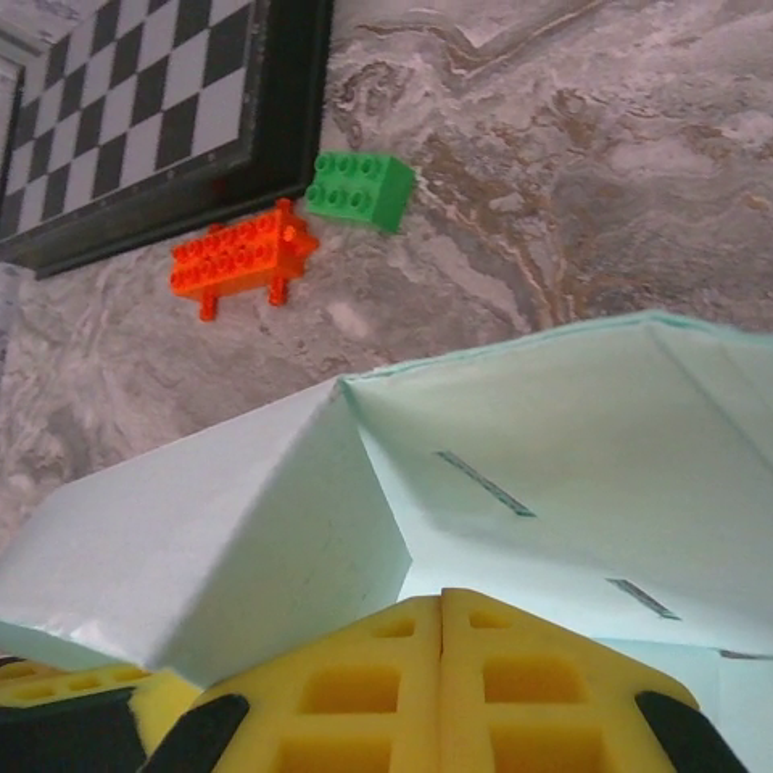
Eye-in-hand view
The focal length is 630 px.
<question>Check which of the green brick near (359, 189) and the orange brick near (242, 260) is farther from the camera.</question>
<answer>the orange brick</answer>
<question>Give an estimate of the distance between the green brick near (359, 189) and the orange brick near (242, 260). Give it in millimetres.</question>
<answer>86 millimetres</answer>
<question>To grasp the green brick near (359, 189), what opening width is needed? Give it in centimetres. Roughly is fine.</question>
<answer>3 centimetres</answer>
